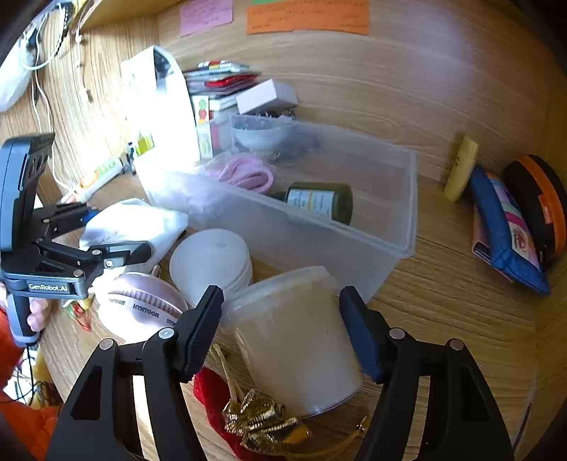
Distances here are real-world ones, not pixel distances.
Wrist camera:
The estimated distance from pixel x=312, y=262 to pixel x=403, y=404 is 11.7 centimetres.
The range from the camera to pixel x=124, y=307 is 9.2 centimetres.
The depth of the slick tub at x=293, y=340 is 8.6 centimetres.
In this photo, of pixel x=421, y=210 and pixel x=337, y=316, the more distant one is pixel x=421, y=210.
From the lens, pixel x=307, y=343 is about 8.7 centimetres away.
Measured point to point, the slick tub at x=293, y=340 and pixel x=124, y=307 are 9.1 centimetres apart.
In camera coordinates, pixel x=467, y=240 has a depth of 19.8 centimetres.
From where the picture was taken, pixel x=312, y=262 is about 15.2 centimetres away.
